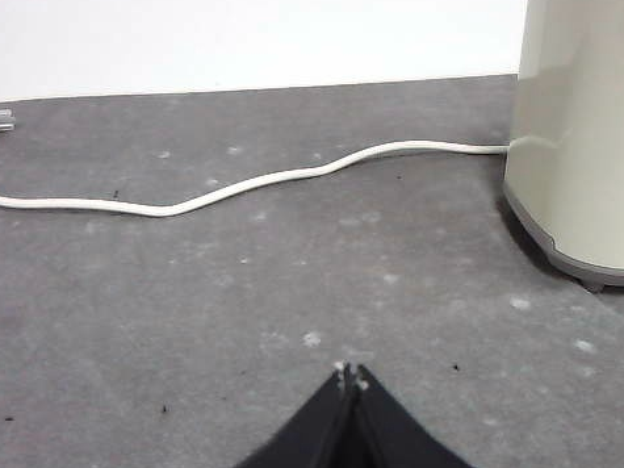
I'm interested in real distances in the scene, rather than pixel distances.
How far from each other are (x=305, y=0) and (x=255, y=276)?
0.450 m

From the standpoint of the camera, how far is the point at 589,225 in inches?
12.72

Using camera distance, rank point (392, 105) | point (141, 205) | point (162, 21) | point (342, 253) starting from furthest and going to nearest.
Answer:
1. point (162, 21)
2. point (392, 105)
3. point (141, 205)
4. point (342, 253)

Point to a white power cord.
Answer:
(227, 191)

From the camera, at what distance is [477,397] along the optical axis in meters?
0.278

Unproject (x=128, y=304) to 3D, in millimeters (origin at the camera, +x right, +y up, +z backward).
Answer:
(-110, -42, -364)

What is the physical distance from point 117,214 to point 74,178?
9.5 cm

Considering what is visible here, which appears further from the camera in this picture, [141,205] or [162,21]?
[162,21]

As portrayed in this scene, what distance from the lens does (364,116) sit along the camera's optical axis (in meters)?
0.640

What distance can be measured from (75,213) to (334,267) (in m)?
0.217

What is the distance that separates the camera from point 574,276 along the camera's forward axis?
342 mm

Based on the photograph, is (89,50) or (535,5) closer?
(535,5)

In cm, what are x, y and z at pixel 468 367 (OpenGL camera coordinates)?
(7.9, -6.8, -29.6)

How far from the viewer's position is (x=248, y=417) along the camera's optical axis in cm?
27.8

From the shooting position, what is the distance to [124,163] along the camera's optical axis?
56.0 centimetres

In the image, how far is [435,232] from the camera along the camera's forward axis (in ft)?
1.372

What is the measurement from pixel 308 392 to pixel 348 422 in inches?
7.30

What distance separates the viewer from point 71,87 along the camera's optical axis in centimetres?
75.3
